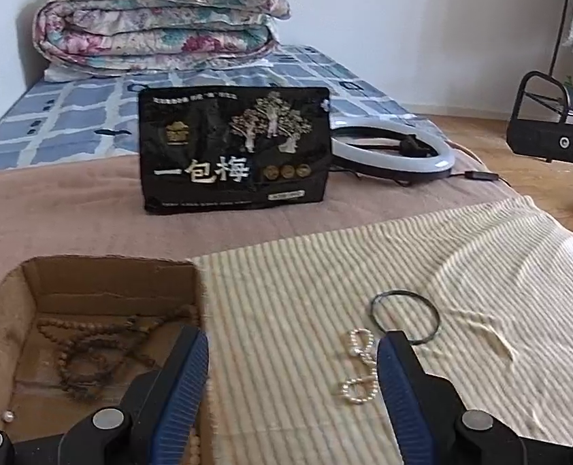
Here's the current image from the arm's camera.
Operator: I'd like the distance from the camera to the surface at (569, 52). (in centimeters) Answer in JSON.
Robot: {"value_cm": 159.1}
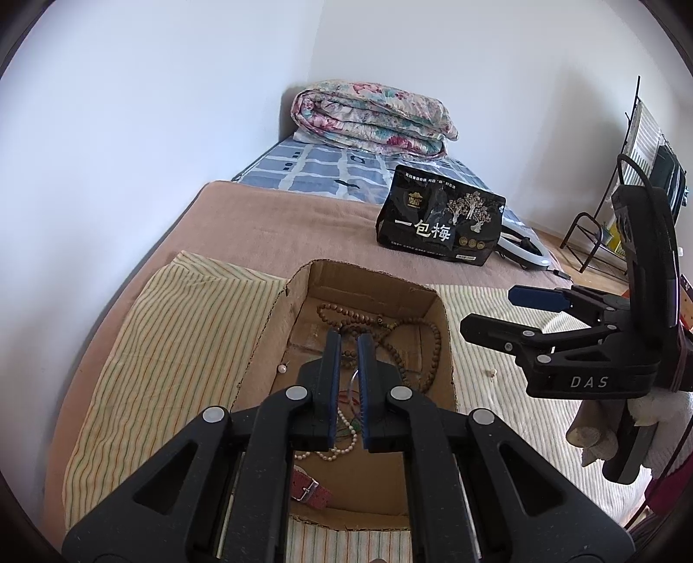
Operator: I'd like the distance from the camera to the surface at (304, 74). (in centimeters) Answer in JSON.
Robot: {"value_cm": 115.0}
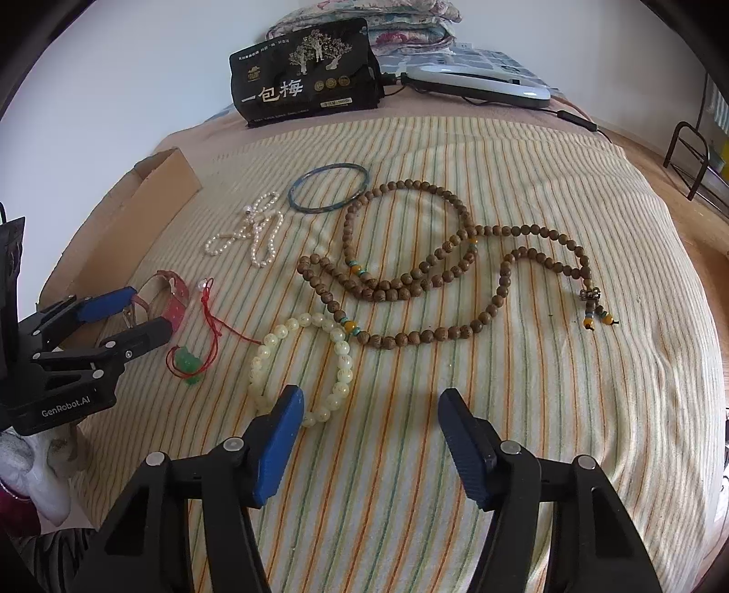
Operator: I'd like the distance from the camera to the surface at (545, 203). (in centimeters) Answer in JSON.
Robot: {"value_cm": 17.0}
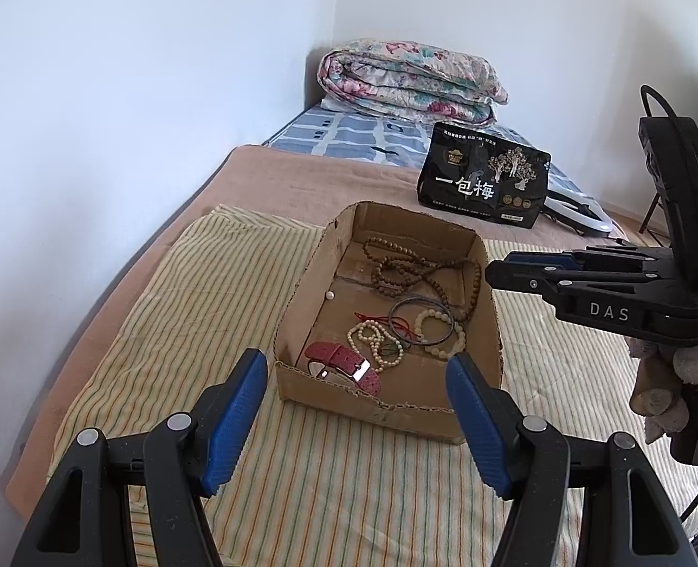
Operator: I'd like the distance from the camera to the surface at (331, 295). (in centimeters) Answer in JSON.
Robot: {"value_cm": 35.9}
